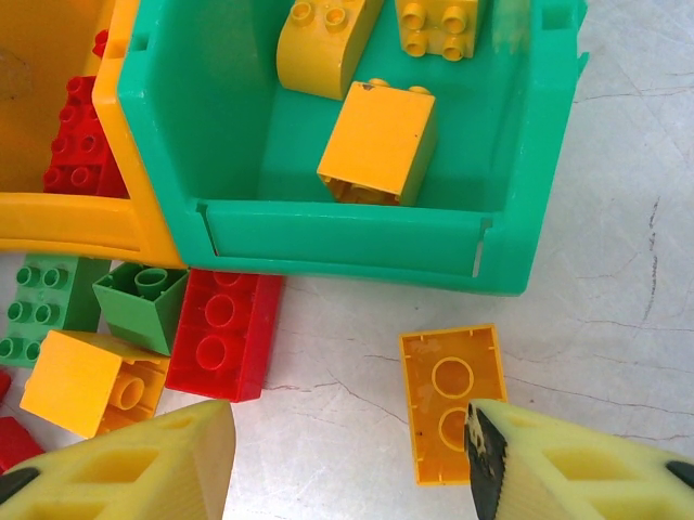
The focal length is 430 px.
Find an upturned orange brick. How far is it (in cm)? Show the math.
Location: (452, 404)
Opposite edges: (447, 330), (466, 485)
Size in the image = √((466 - 447)² + (485 - 330)²) = 156 px
True size ≈ 4.7 cm
Distance from the camera = focal length × true size / size in the image = 430 × 4.7 / 156 = 13.0 cm
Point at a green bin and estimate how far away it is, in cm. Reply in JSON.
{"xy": [347, 244], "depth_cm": 13.9}
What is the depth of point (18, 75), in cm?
20.4
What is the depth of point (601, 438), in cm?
7.1
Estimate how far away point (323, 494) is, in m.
0.16
